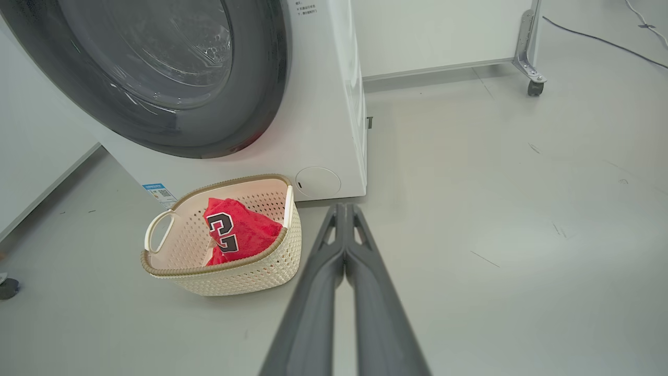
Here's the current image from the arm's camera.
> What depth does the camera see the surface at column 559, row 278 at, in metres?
0.439 metres
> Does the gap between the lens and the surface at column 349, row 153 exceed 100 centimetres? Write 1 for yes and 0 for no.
0
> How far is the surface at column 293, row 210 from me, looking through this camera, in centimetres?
51.4 centimetres
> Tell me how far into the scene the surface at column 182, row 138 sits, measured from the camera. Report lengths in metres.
0.489 metres
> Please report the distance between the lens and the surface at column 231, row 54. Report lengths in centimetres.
39.2 centimetres
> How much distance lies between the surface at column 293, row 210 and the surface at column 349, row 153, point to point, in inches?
6.5 inches
